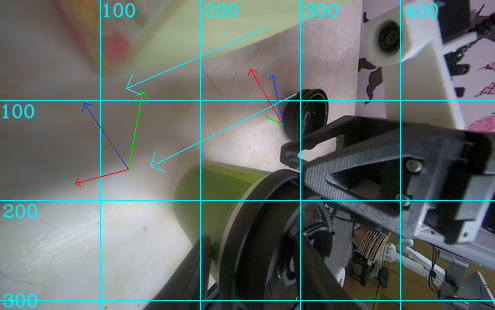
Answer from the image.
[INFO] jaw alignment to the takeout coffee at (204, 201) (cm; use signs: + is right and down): [-3.1, -0.3]
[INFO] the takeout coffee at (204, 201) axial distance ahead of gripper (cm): 3.1
